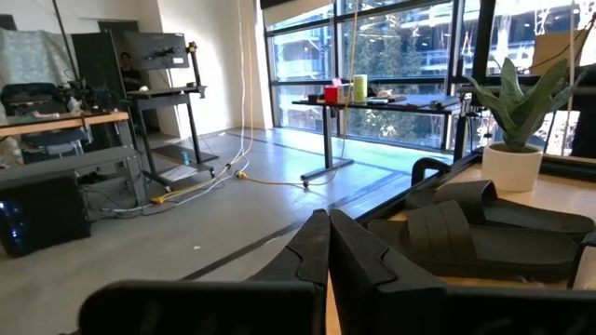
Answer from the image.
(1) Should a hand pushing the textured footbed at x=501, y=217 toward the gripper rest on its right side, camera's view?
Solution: Yes
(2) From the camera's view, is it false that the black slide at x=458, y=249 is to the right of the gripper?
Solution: No
